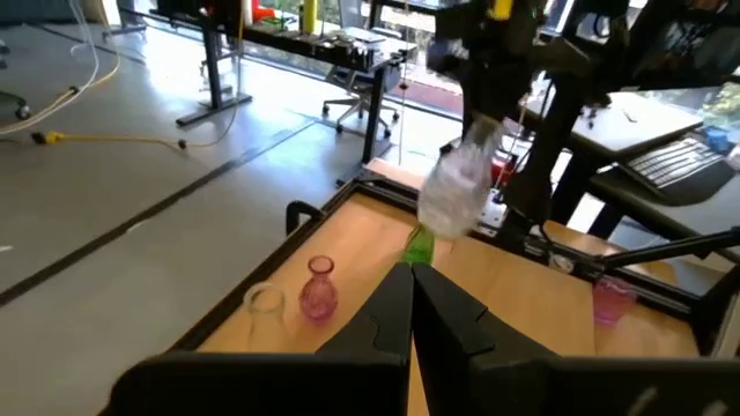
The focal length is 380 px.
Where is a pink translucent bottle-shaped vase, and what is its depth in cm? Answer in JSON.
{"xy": [319, 298], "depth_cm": 55.3}
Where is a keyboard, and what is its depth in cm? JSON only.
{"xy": [682, 171], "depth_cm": 99.7}
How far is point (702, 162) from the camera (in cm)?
106.4
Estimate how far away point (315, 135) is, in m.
2.911
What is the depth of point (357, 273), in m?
0.679
